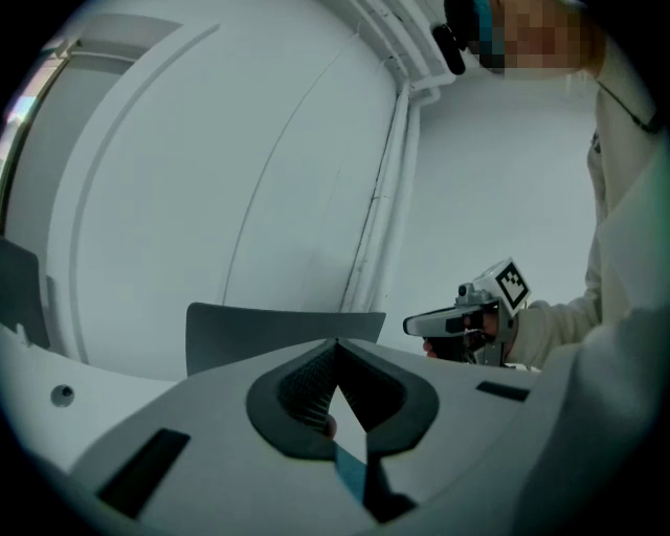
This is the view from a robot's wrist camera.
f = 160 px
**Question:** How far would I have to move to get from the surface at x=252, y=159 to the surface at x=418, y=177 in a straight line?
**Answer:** 119.7 cm

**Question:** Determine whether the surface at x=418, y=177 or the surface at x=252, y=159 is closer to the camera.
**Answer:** The surface at x=252, y=159

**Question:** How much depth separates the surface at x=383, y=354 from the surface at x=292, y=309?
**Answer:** 50.6 cm

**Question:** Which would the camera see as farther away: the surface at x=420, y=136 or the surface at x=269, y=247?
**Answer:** The surface at x=420, y=136

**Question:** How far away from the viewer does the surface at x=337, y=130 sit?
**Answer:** 57.3 cm

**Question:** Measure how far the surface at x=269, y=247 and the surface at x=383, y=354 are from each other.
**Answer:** 48.7 cm

